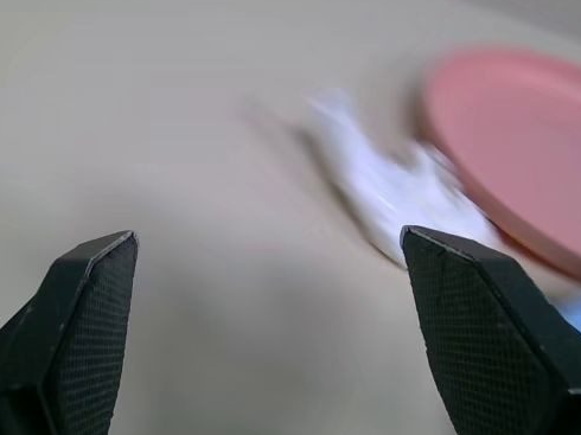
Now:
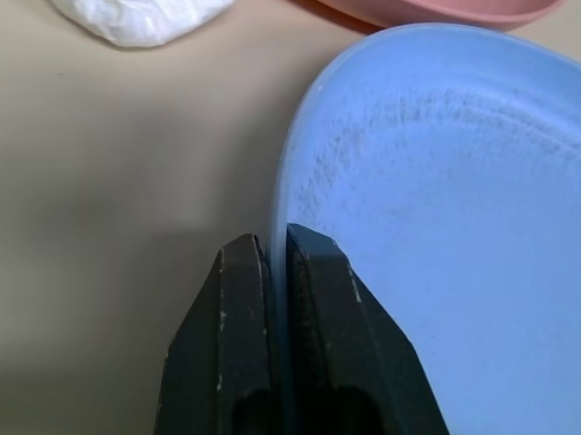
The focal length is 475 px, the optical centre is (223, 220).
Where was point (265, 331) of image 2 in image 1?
on the gripper
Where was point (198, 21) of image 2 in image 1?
hidden
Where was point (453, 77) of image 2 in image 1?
out of view
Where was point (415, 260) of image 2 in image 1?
out of view
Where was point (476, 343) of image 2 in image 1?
out of view
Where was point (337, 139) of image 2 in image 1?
hidden
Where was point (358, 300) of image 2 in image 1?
on the gripper
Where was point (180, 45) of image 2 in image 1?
hidden
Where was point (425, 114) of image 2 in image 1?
out of view
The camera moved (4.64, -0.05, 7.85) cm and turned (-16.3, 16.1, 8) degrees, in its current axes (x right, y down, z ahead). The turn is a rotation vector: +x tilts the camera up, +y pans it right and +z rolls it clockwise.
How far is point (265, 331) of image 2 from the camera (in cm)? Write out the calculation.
In image 1: it moves with the camera, so can't triangulate
Estimated depth ≈ 6.6 cm
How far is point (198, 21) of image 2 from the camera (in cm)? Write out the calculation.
In image 1: hidden, so can't triangulate
Estimated depth ≈ 14.2 cm
